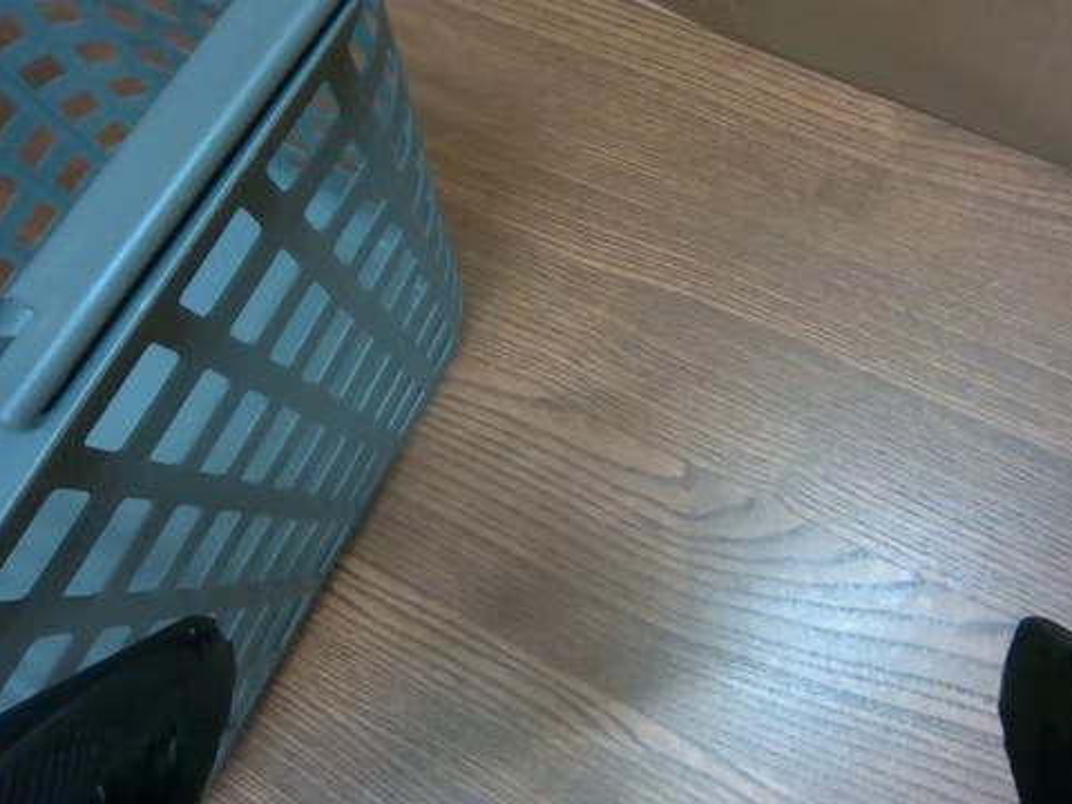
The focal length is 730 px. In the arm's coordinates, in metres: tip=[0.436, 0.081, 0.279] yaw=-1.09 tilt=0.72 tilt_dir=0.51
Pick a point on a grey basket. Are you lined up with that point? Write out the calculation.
Grey basket: at (166, 403)
Where the gripper would land if lowered straight down: (618, 618)
Offset right in the picture ≈ -0.102 m
Offset up in the picture ≈ 0.050 m
Picture right, in the arm's axes = (cos(yaw), sin(yaw)) = (cos(-1.09), sin(-1.09)) = (0.462, -0.887)
Picture up, in the arm's axes = (-sin(yaw), cos(yaw)) = (0.887, 0.462)
Move = offset right · picture right + offset up · picture up = -0.102 · (0.462, -0.887) + 0.050 · (0.887, 0.462) = (-0.003, 0.114) m
New position = tip + move = (0.436, 0.081) + (-0.003, 0.114) = (0.433, 0.195) m
Distance to move = √((-0.003)² + 0.114²) = 0.114 m
Lined up (within 0.02 m)? 0.114 ≥ 0.02, so no
